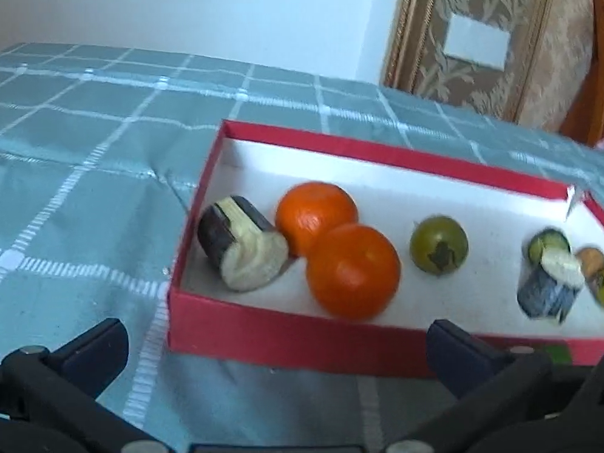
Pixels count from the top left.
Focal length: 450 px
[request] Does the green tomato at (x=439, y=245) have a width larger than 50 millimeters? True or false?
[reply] False
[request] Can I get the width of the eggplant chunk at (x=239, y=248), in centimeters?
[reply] 2.8 centimeters
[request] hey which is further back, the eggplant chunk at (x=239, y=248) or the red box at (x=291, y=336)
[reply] The eggplant chunk
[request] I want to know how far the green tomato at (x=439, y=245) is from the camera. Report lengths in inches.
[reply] 9.3 inches
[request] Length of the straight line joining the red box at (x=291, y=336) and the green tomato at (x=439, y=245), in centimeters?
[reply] 11.2 centimeters
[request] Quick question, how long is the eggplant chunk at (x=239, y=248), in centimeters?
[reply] 4.7 centimeters
